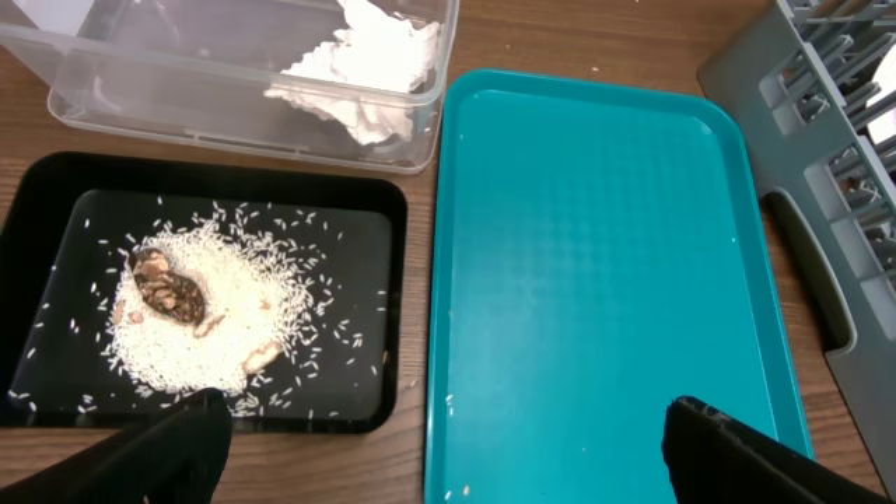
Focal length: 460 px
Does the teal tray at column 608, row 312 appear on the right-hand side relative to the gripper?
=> Yes
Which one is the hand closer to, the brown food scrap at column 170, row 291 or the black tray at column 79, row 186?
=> The brown food scrap
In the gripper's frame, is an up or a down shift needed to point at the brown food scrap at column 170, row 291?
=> Down
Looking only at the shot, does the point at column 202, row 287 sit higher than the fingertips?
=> Yes
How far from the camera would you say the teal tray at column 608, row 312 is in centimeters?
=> 38 cm
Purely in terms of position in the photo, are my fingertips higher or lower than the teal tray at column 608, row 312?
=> Lower
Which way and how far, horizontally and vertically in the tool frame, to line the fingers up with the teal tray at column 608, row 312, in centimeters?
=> 13 cm to the right; 14 cm down
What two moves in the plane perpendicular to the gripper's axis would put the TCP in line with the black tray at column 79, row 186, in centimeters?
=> 28 cm to the left; 3 cm down
